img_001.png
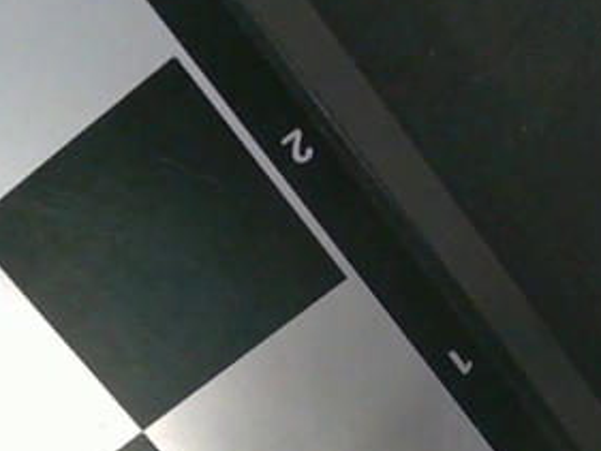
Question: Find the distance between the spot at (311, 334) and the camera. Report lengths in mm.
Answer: 99 mm

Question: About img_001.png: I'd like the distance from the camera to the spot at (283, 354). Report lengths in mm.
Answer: 99 mm

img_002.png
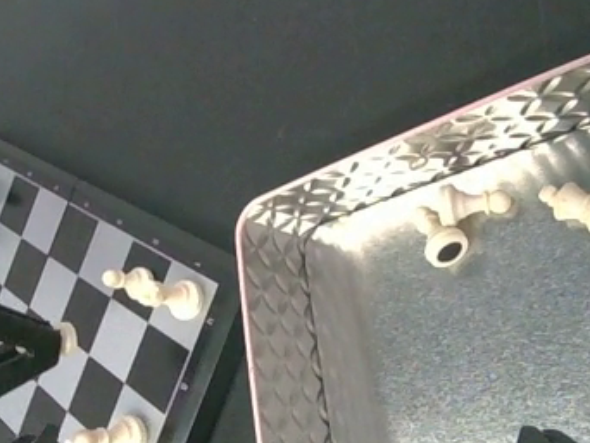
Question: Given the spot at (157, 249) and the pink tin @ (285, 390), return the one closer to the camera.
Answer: the pink tin @ (285, 390)

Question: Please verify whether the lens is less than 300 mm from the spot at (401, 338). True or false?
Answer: true

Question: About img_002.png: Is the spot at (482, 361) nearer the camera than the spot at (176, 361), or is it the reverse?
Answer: the spot at (482, 361)

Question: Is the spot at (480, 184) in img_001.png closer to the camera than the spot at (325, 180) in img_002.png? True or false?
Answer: true

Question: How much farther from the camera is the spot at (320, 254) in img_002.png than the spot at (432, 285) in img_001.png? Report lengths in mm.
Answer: 188 mm

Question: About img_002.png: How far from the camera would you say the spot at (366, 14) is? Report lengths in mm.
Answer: 303 mm

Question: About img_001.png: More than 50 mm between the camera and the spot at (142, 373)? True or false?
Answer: true

